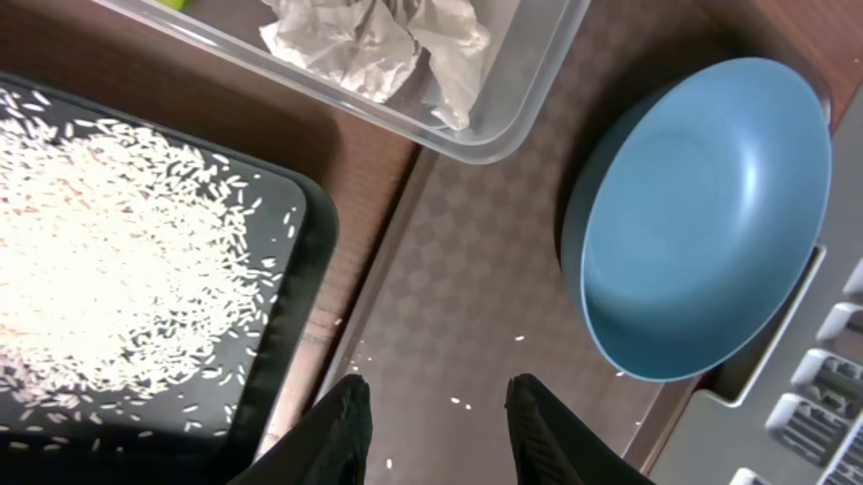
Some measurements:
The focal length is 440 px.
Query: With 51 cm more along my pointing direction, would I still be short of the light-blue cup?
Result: nope
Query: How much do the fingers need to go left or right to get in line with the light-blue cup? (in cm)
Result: right by 19.0
